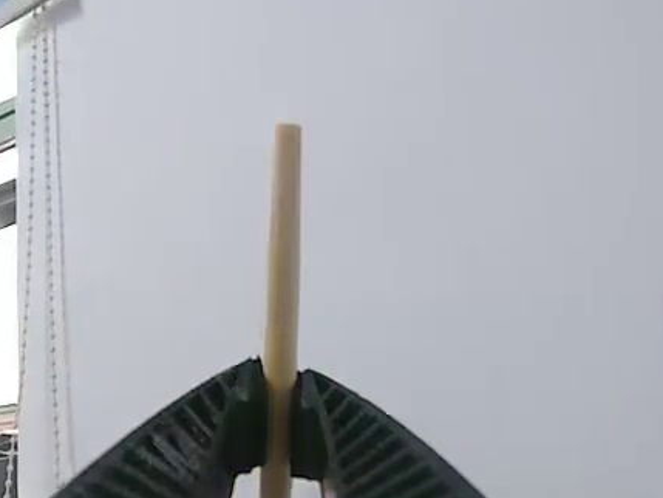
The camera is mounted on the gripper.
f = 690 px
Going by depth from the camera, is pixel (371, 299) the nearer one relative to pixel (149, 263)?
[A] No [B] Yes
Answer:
B
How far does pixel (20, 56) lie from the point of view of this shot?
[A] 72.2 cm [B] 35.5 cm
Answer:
A
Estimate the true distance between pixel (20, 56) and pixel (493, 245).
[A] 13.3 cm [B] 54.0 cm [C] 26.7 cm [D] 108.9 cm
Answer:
B
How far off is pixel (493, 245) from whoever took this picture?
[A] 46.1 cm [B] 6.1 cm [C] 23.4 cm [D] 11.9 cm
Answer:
A
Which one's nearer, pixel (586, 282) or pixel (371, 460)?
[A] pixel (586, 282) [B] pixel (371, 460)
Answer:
B
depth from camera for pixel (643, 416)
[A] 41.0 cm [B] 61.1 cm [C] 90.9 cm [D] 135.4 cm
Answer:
A
